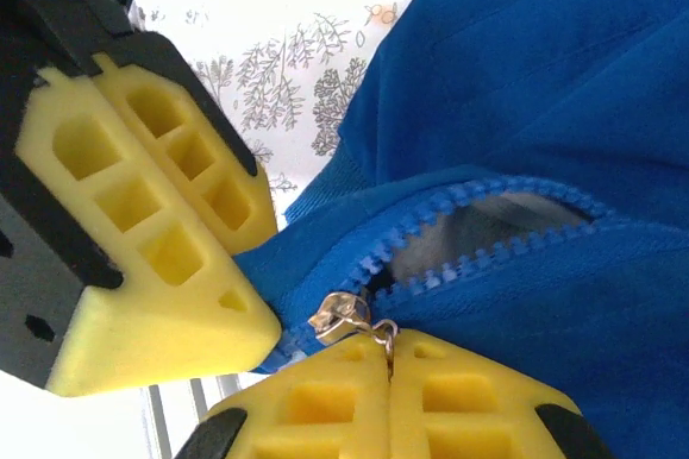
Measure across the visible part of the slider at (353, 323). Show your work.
Actual span ≈ 1.6 cm
Edges: (316, 312), (395, 336)
Apparent span = √((395 − 316)² + (336 − 312)²) = 83 px
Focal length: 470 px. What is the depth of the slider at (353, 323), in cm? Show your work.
Distance = focal length × actual span ÷ apparent span = 470 × 1.6 ÷ 83 = 9.1 cm
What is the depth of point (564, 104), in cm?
12.6
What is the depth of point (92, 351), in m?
0.074
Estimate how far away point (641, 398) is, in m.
0.116
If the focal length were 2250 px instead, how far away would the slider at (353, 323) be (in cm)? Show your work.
Distance = focal length × actual span ÷ apparent span = 2250 × 1.6 ÷ 83 = 43.4 cm
